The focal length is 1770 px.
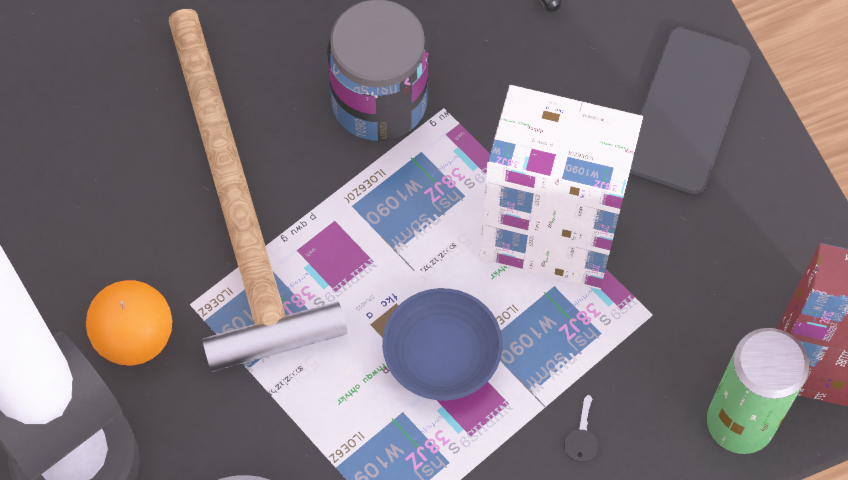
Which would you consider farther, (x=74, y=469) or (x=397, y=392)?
(x=397, y=392)

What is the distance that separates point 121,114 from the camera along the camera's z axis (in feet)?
4.841

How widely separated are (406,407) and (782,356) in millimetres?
297

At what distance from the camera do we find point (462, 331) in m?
1.391

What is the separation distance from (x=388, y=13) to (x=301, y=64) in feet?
0.416

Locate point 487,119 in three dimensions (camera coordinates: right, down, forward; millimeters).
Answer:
(53, -101, 1476)

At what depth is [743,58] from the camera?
1493 mm

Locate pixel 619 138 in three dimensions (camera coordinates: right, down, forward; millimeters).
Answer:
(141, -73, 1275)

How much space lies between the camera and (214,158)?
4.699 ft

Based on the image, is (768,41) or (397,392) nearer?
(397,392)

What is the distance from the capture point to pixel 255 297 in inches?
54.35

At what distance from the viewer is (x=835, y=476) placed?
202.5 cm

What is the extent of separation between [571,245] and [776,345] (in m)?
0.185

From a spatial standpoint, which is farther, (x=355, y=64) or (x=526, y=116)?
(x=355, y=64)

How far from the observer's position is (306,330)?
1368 millimetres

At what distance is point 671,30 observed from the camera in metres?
1.506

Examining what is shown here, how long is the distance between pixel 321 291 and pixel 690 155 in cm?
32.4
